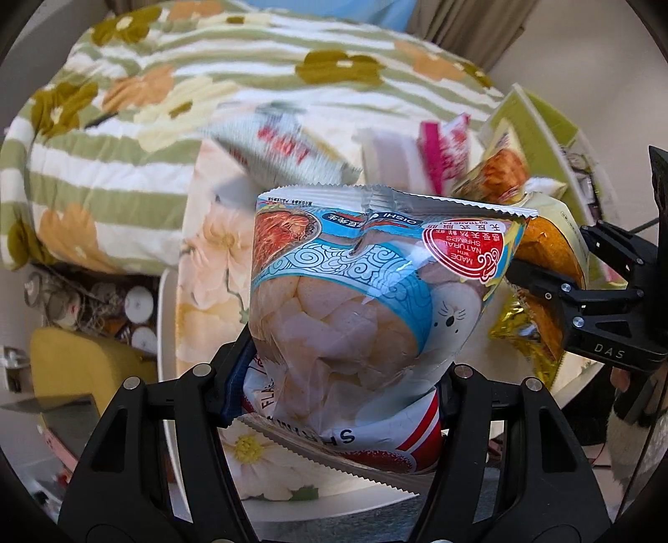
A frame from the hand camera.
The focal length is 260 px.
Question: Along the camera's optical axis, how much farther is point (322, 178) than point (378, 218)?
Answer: 9.8 cm farther.

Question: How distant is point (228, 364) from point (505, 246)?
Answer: Around 9.3 cm.

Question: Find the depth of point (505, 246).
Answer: Estimated at 6.1 cm.

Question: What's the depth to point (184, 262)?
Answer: The depth is 19.0 cm.

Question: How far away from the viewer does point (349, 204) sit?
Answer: Its depth is about 7.4 cm.

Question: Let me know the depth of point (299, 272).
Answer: Maybe 6.3 cm.

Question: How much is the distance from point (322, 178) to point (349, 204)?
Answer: Somewhere around 9.9 cm.

